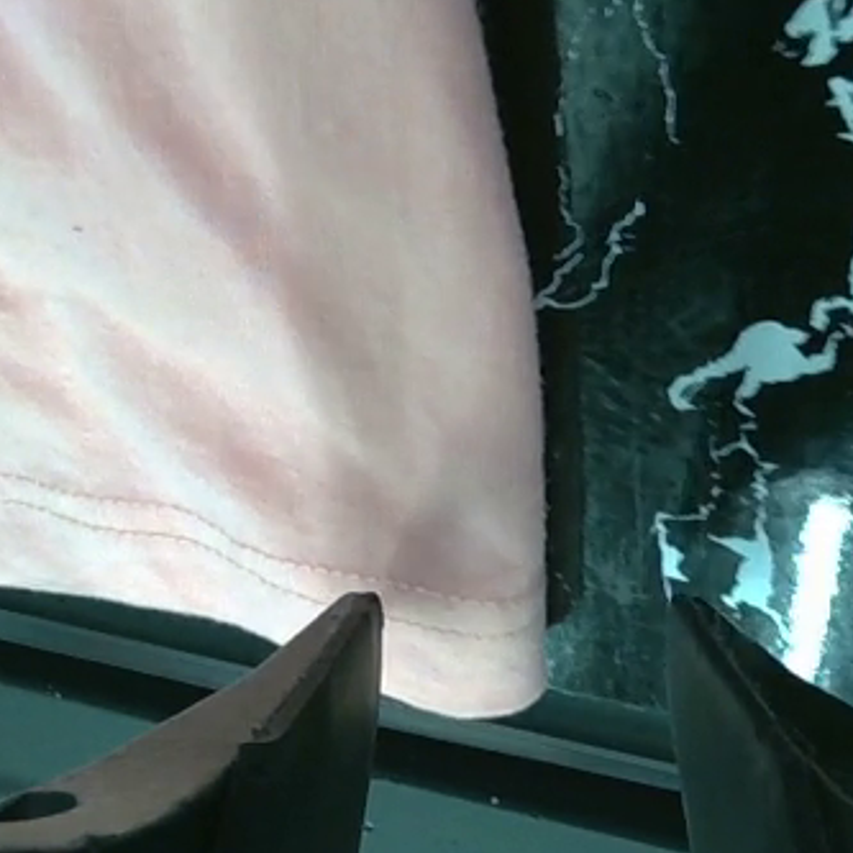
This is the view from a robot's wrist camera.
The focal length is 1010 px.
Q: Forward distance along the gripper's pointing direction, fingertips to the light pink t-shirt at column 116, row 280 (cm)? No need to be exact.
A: 3
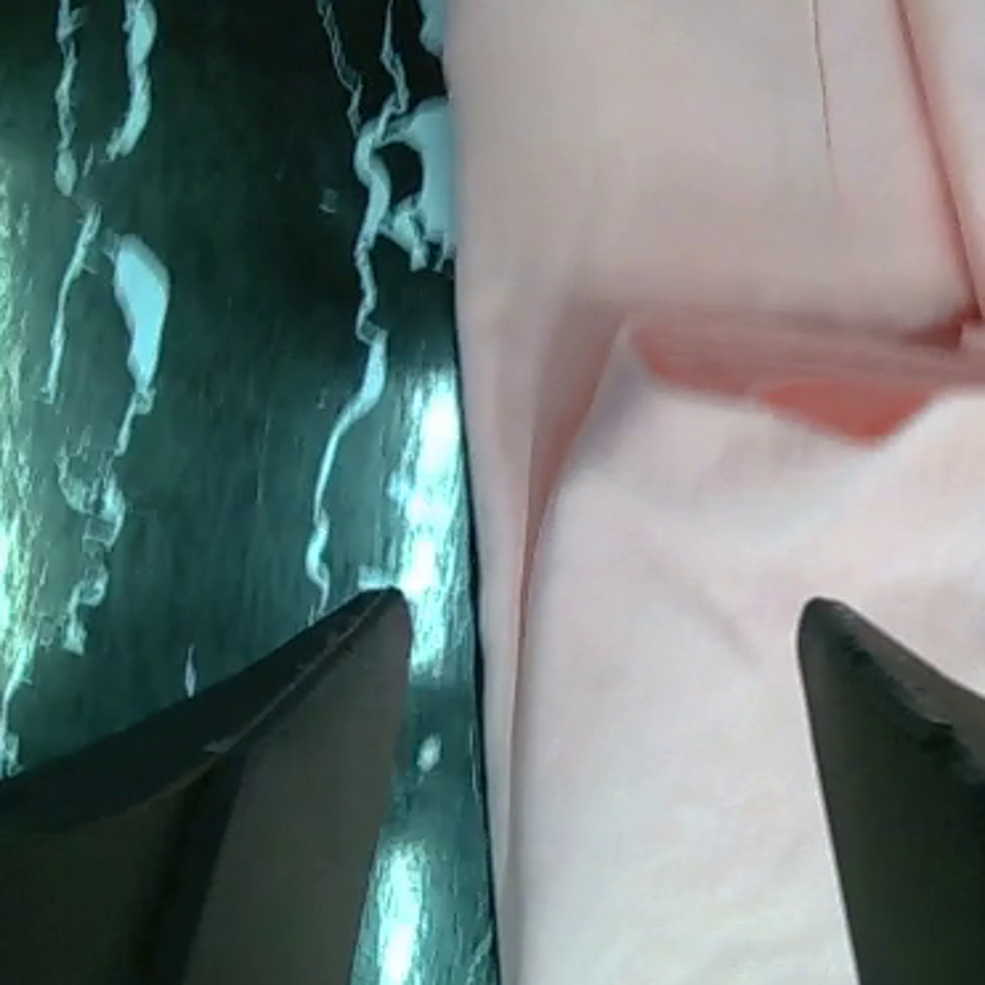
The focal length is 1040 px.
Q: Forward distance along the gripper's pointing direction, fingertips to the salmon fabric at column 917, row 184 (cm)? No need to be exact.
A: 12
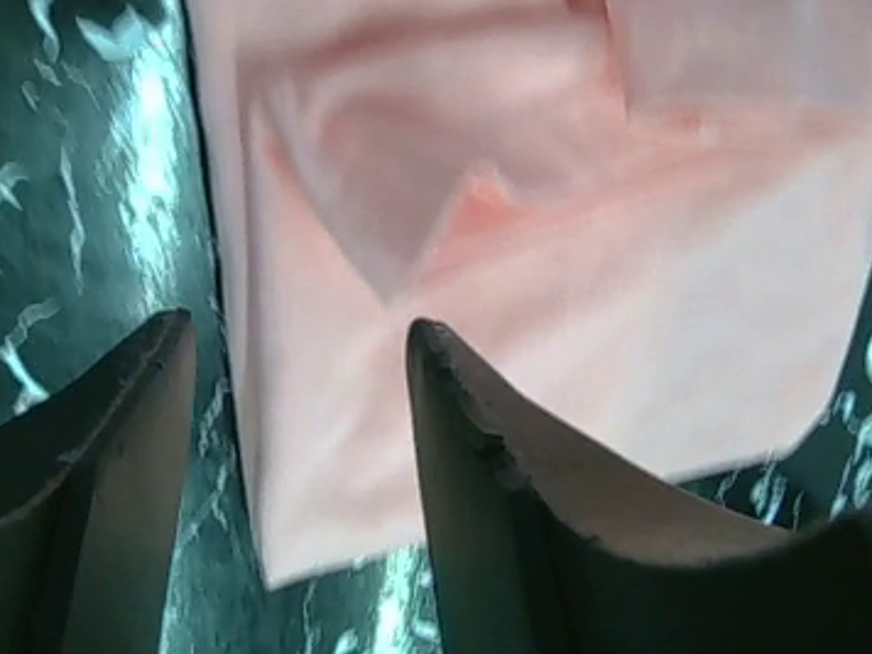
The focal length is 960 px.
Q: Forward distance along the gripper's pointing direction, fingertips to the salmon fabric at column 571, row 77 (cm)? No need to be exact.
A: 11
